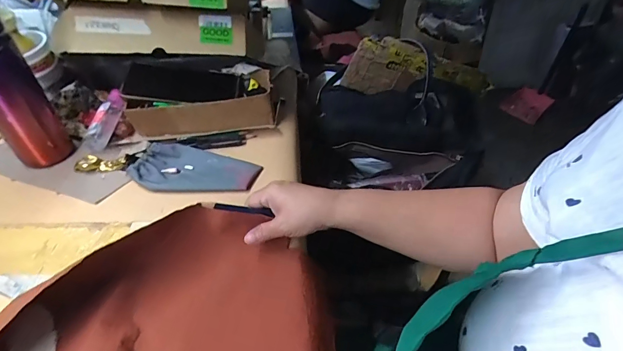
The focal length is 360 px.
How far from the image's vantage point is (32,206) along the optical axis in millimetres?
482

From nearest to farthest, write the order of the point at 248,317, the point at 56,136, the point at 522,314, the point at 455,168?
the point at 522,314, the point at 248,317, the point at 56,136, the point at 455,168

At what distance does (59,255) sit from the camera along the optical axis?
1.365 ft

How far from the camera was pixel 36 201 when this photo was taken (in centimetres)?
48.7

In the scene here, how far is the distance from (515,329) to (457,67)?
27.97 inches

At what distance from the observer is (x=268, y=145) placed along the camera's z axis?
57.3 cm

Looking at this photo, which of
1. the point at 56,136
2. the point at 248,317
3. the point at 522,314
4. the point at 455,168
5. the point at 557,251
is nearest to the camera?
the point at 557,251

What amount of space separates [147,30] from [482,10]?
2.068m

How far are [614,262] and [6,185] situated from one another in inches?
26.18

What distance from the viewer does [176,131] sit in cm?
57.2

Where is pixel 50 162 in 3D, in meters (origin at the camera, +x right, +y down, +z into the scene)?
(-0.389, -0.020, 0.539)

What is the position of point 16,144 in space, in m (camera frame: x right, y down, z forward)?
(-0.411, -0.043, 0.503)

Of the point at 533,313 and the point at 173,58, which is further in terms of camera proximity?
the point at 173,58

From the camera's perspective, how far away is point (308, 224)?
1.236 ft

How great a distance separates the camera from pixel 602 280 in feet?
0.605

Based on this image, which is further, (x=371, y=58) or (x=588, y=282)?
(x=371, y=58)

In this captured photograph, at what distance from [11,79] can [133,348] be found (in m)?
0.373

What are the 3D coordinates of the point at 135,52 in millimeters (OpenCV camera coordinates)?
(-272, -190, 557)

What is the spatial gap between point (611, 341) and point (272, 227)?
0.279 meters

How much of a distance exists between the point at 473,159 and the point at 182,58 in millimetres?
528

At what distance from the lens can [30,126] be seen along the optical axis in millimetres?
499

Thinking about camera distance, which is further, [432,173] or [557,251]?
[432,173]

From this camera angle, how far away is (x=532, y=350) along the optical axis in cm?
19.1
